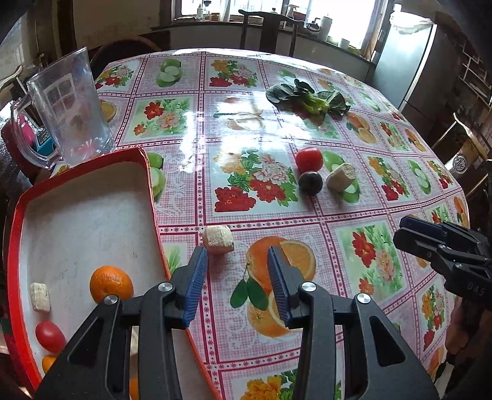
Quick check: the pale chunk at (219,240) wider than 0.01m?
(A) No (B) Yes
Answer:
(B) Yes
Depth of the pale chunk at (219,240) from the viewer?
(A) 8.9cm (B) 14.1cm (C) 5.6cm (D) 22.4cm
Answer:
(B) 14.1cm
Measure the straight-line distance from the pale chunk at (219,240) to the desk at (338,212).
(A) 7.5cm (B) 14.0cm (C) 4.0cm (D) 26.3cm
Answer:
(B) 14.0cm
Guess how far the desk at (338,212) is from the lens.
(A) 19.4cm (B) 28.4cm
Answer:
(A) 19.4cm
